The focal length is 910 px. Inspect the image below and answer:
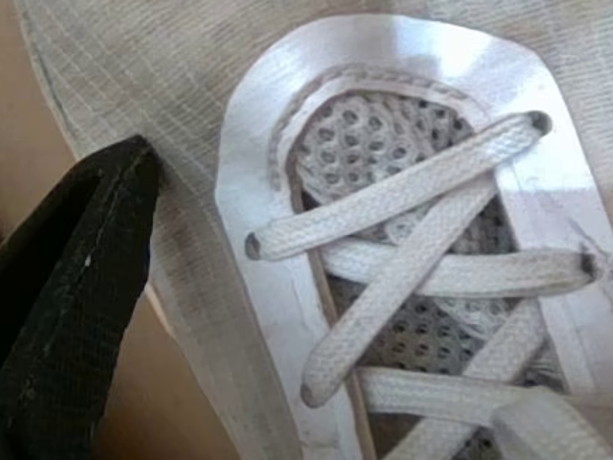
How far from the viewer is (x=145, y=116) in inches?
5.02

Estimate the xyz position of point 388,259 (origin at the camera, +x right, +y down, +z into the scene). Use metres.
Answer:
(0.011, 0.004, 0.118)

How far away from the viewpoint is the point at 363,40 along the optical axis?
4.42 inches

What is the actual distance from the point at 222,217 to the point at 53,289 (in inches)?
1.36

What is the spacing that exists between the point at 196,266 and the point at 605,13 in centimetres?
6.6

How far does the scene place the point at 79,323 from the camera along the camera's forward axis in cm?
10.0

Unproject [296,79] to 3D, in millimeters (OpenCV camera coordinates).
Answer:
(-1, -19, 116)

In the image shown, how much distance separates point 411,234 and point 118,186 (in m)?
0.037

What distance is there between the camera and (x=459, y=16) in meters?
0.110

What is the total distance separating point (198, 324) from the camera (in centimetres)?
13.5

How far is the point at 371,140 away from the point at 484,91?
0.016m

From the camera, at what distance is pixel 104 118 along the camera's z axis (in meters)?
0.131

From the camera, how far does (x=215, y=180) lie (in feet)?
0.417

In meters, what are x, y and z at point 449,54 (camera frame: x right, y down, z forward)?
(0.018, -0.022, 0.111)

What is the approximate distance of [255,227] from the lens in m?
0.126

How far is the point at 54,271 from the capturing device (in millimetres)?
102
